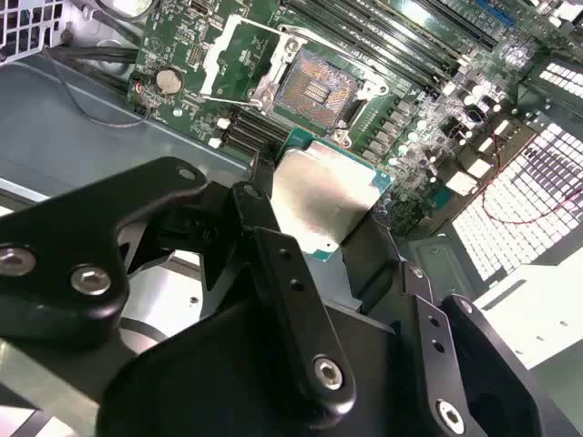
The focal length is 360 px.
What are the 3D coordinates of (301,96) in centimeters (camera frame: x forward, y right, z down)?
(30.3, 0.9, -10.2)

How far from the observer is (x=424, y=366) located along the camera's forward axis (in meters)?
0.075

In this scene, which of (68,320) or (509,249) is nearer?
(68,320)

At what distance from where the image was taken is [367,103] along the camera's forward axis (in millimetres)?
303

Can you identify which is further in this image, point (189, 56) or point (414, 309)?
point (189, 56)

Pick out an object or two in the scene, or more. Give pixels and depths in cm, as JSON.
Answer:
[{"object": "cpu", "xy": [323, 205], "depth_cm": 15.3}, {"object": "coin battery", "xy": [168, 81], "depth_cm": 29.8}]

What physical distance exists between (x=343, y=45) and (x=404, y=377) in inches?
10.42

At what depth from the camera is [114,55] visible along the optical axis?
0.988ft

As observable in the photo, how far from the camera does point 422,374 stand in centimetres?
7.4

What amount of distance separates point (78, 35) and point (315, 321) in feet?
1.120

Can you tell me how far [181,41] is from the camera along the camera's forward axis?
285mm

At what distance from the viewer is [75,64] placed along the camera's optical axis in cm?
30.9

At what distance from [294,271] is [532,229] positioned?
24.0 cm

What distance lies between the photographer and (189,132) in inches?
12.96

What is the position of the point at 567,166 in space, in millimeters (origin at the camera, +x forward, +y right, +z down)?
(248, 193, -35)

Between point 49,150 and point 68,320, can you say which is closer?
point 68,320

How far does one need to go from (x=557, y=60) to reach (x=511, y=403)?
0.911 ft

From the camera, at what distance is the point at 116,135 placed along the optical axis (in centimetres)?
28.2
